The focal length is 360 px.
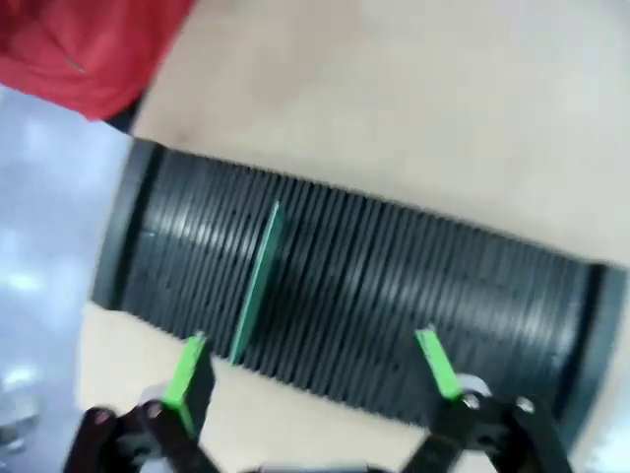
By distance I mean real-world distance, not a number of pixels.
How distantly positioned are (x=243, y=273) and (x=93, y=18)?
0.38 m

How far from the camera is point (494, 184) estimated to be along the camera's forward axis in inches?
11.52

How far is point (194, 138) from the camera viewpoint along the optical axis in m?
0.36

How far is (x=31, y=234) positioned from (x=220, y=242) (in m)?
2.01

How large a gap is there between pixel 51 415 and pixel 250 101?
216.9cm

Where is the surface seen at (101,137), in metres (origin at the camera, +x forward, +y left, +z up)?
(1.536, 1.080, 0.530)

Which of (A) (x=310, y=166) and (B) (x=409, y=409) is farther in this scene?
(A) (x=310, y=166)

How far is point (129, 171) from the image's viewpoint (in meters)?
0.32

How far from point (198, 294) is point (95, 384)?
210 millimetres

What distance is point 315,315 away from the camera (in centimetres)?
29.1

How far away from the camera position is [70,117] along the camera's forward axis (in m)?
1.64

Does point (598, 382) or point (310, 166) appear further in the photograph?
point (310, 166)

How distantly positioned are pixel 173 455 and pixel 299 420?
24.6 centimetres

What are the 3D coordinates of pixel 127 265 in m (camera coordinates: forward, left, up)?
(0.327, 0.189, -0.024)

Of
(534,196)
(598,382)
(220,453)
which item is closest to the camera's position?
(598,382)

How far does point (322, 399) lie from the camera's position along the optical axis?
294 millimetres

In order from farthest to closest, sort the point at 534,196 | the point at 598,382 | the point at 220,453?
the point at 220,453
the point at 534,196
the point at 598,382

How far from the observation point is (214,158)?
330 mm

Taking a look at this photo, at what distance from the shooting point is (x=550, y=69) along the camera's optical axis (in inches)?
11.50

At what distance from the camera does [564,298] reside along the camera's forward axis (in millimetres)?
244

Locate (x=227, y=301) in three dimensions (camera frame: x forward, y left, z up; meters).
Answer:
(0.309, 0.077, -0.053)

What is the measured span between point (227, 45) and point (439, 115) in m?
0.26

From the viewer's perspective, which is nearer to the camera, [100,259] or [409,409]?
[409,409]
